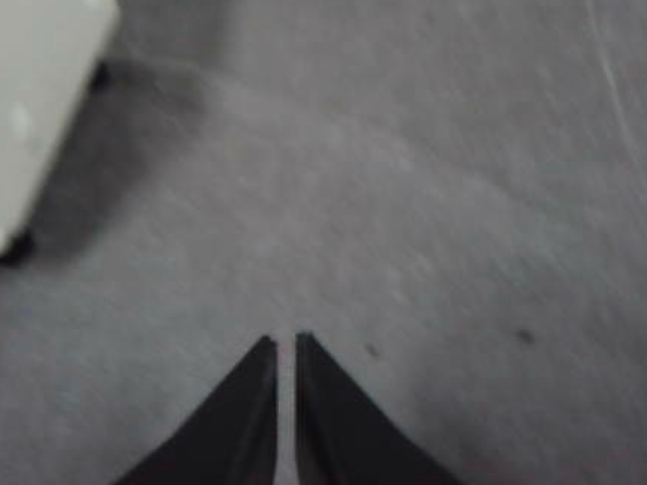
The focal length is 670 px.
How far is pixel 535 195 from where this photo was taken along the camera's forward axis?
0.946ft

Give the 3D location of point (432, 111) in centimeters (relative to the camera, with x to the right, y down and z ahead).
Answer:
(5.4, -6.6, 33.8)

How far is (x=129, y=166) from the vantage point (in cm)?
33.1

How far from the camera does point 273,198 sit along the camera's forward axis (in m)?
0.304

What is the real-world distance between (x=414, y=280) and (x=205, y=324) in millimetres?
81

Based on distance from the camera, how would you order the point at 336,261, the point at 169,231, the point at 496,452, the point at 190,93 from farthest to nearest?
the point at 190,93 → the point at 169,231 → the point at 336,261 → the point at 496,452

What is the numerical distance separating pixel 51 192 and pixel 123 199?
0.129 ft

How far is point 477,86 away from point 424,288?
0.459ft

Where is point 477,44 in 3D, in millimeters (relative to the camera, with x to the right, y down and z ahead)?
(86, -112, 379)

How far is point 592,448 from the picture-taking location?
0.687ft

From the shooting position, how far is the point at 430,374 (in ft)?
0.760

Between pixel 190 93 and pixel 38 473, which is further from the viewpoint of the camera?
pixel 190 93

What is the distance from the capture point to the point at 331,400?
0.096 m

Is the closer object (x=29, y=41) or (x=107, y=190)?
(x=29, y=41)

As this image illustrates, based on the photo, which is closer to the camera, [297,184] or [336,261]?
[336,261]

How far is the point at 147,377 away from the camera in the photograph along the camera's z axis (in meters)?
0.241

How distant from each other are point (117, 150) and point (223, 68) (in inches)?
3.49

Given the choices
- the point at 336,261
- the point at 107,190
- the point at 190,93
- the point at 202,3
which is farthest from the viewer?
the point at 202,3

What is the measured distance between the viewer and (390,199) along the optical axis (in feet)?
0.968

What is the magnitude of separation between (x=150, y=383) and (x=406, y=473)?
17.7 cm

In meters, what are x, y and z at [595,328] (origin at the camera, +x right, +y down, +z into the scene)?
(0.092, 0.029, 0.239)

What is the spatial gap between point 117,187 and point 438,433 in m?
0.190

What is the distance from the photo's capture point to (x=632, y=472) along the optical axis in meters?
0.203
